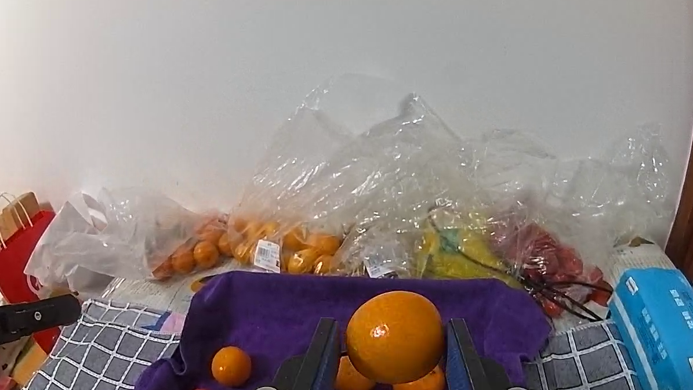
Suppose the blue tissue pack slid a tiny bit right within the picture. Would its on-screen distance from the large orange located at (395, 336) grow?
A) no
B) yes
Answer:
B)
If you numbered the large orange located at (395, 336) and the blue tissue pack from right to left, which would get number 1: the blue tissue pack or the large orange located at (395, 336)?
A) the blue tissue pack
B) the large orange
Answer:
A)
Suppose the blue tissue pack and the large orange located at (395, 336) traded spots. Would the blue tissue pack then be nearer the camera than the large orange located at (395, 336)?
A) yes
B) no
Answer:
A)
